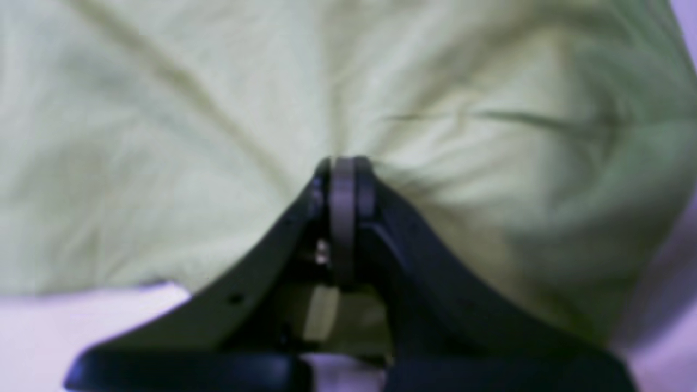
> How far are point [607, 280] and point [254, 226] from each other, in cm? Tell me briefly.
Straight-line distance, point [607, 280] to point [254, 226]: 13.8 centimetres.
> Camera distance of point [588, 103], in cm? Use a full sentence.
The camera sees point [588, 103] at a depth of 10.9 centimetres.
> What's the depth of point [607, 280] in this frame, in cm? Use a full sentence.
The range from the camera to point [607, 280] is 11.0 centimetres.
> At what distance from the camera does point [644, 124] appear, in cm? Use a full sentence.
Relative to the camera, point [644, 124] sits at a depth of 10.8 centimetres.
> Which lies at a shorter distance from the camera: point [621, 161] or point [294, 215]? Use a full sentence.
Of the two, point [621, 161] and point [294, 215], the one nearest the camera is point [294, 215].
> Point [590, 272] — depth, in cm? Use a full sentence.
Seen from the camera, point [590, 272] lies at a depth of 11.0 centimetres.
